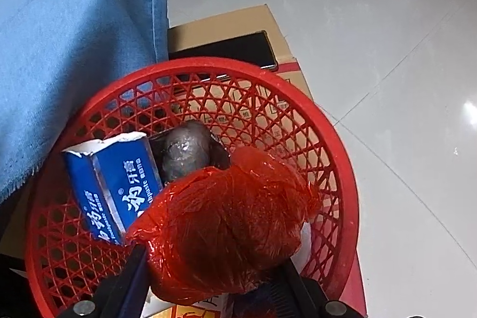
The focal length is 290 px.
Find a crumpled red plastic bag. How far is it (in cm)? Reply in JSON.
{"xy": [224, 224], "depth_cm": 9.7}
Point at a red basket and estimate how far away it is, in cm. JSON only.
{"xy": [325, 142], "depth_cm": 17.5}
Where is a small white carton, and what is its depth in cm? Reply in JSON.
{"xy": [189, 314], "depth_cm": 21.5}
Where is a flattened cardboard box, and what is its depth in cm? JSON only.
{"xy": [282, 59], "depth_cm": 37.1}
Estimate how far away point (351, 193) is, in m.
0.157
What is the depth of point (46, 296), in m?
0.180
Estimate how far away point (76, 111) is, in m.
0.229
